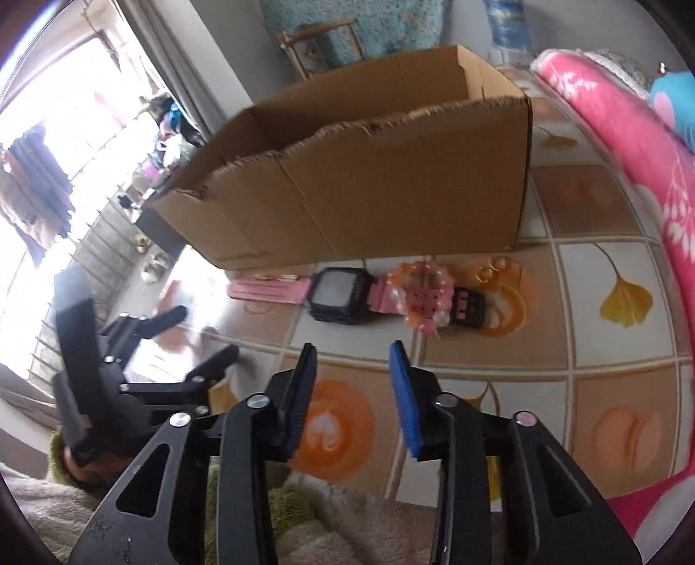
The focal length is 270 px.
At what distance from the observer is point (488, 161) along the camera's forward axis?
125 millimetres

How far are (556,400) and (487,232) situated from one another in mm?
127

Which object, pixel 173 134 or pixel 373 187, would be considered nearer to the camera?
pixel 373 187

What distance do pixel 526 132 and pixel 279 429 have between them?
0.172m

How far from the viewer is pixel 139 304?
1.318 m

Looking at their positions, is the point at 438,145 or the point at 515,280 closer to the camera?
the point at 438,145

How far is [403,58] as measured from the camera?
212 millimetres

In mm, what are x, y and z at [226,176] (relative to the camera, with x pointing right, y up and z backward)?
(-86, 73, -153)

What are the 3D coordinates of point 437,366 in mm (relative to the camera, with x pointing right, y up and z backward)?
(55, -54, -168)

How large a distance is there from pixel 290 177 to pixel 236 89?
1667mm

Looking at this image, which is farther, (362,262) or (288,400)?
(362,262)

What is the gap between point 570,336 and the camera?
136 mm

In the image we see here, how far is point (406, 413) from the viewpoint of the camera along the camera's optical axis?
0.082 m

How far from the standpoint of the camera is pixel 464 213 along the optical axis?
0.533 feet

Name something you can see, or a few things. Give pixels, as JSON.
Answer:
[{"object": "watch", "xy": [343, 294]}, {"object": "bead bracelet", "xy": [419, 298]}]

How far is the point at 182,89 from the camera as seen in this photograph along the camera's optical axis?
1.048 meters

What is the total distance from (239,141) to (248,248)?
193 millimetres

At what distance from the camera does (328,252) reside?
0.221 m
